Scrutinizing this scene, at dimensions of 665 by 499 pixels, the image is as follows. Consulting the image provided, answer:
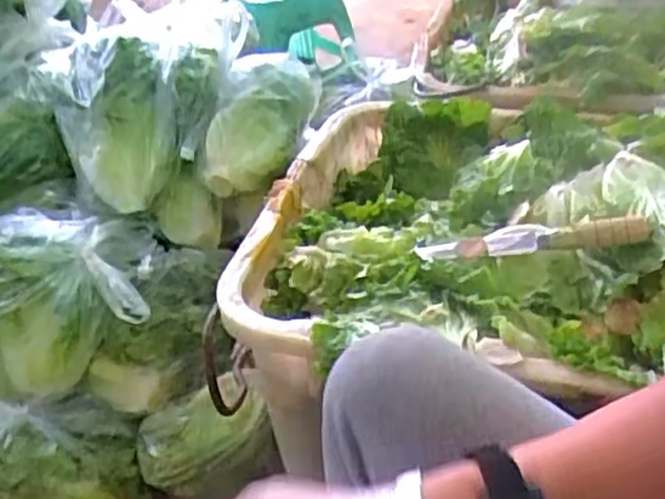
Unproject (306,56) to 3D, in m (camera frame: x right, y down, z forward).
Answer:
(-0.064, -0.478, 1.818)

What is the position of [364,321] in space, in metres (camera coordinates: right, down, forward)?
(0.028, 0.061, 0.625)

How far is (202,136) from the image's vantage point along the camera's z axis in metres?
0.91

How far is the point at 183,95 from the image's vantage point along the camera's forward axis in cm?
94.4

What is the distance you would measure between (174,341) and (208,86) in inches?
13.15

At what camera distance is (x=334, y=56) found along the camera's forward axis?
1.85 meters

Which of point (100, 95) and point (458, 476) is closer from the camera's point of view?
point (458, 476)

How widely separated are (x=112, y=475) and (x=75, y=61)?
502 mm

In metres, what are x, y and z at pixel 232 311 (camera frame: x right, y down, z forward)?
(-0.086, 0.054, 0.648)

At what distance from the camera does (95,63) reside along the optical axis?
2.984ft

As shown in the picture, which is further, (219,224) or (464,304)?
(219,224)

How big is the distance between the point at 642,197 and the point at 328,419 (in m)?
0.35

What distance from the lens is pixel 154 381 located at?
85.8 cm

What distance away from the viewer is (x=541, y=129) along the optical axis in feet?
2.67

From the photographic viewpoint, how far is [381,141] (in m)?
0.96

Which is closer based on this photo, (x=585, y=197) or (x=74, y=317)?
(x=585, y=197)

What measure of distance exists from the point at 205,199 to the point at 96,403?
26.8 centimetres

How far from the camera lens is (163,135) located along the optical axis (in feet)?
3.08

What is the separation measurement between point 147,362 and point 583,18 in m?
0.75

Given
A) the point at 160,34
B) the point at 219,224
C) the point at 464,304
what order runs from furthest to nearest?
1. the point at 160,34
2. the point at 219,224
3. the point at 464,304

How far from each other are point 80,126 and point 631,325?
2.219 ft

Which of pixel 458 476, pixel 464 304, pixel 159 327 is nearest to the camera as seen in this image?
pixel 458 476

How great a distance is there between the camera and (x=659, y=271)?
0.60m
